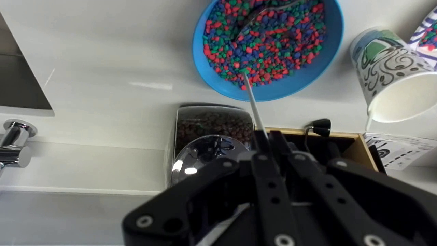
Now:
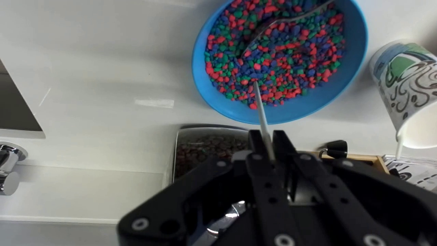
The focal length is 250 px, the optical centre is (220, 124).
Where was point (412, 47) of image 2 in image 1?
[385, 34]
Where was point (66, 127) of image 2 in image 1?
[74, 105]
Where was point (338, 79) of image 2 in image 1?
[320, 61]
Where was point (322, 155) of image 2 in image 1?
[308, 133]
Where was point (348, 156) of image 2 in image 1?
[331, 134]
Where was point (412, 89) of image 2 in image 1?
[381, 70]
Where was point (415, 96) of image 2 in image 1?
[383, 76]
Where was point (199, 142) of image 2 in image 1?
[197, 119]
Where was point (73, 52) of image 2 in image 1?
[83, 35]
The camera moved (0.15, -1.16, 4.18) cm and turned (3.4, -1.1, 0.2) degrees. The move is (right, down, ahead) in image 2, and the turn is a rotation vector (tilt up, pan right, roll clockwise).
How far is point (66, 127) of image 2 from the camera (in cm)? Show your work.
Match in image 1: (74, 105)
Lens distortion: small
Corrected for the turn = (74, 105) rotated by (-3.4, 1.1, -0.2) degrees = (81, 120)
Parallax in x = 81 − 66 = 15 px
Pixels from centre = 81 − 220 = -139 px
Depth = (focal length × move right − pixels from centre × move ahead) / parallax = (250 × 0.15 − (-139) × 4.18) / 15 = (37.5 − (-581.02)) / 15 = 618.52 / 15 = 41.2 cm
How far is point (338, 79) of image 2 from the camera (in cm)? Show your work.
Match in image 1: (320, 61)
Lens distortion: small
Corrected for the turn = (320, 61) rotated by (-3.4, 1.1, -0.2) degrees = (324, 76)
Parallax in x = 324 − 338 = -14 px
Pixels from centre = 324 − 220 = 104 px
Depth = (focal length × move right − pixels from centre × move ahead) / parallax = (250 × 0.15 − 104 × 4.18) / (-14) = (37.5 − 434.72) / (-14) = -397.22 / (-14) = 28.4 cm
